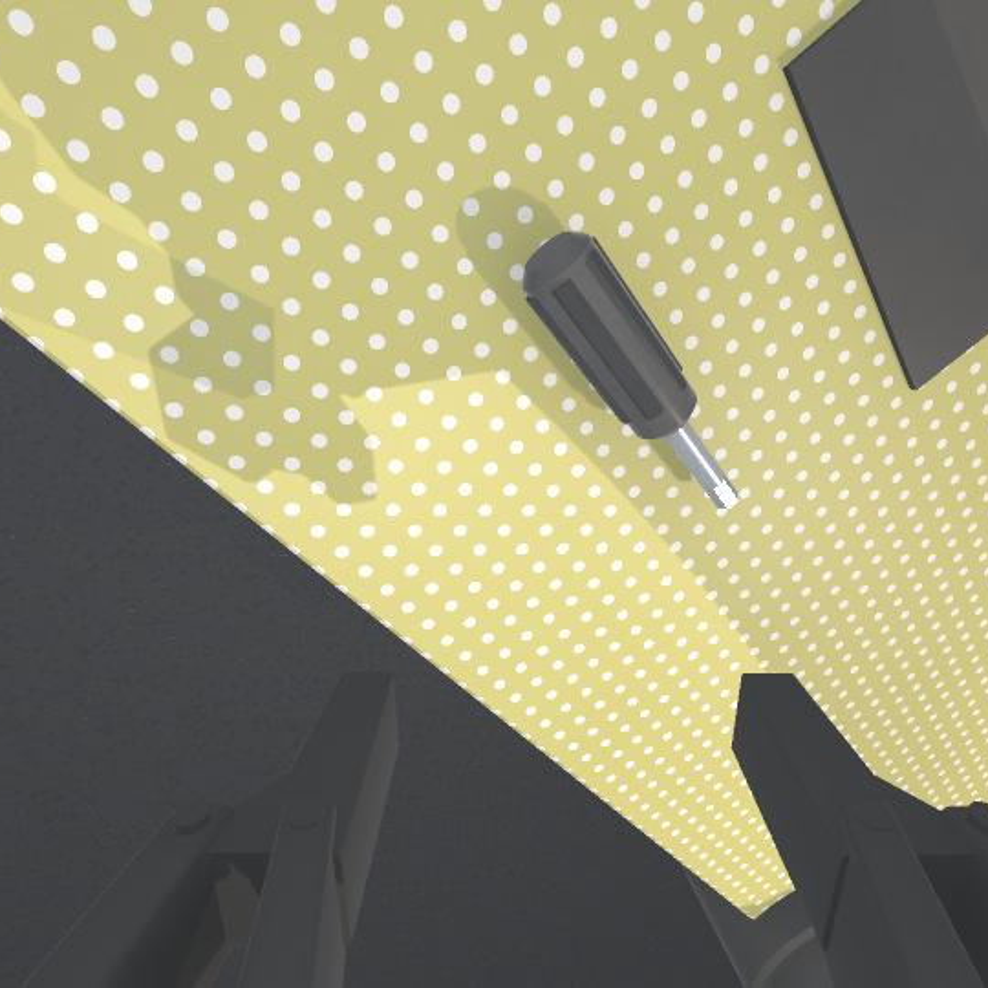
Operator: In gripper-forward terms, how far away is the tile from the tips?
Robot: Around 9.6 cm to go.
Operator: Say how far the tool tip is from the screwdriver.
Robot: 8.3 cm, roughly.
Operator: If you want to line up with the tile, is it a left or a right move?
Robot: Pretty sure it's right.
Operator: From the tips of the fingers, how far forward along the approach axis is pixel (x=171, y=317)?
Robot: Around 4.8 cm to go.
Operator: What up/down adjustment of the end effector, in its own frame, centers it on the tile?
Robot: Roughly 10.8 cm up.
